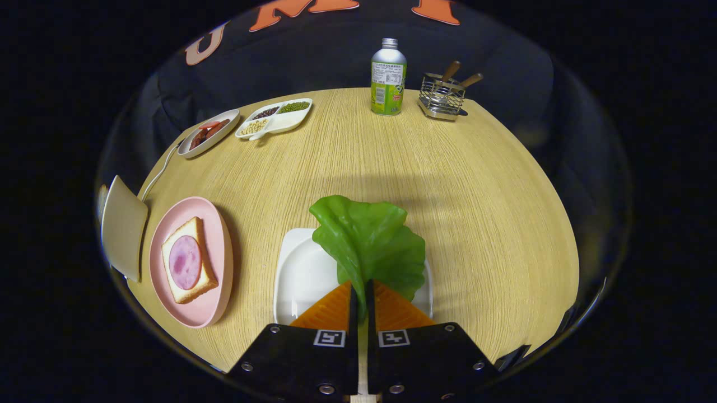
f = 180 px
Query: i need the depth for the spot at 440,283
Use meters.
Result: Depth: 0.156 m.
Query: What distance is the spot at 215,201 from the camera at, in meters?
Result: 0.216 m, roughly.
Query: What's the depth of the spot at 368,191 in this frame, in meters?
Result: Around 0.219 m.
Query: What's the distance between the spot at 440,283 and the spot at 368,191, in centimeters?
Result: About 14.3 cm apart.
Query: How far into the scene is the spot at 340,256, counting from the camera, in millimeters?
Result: It's roughly 134 mm from the lens.
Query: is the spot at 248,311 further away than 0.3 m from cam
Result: no
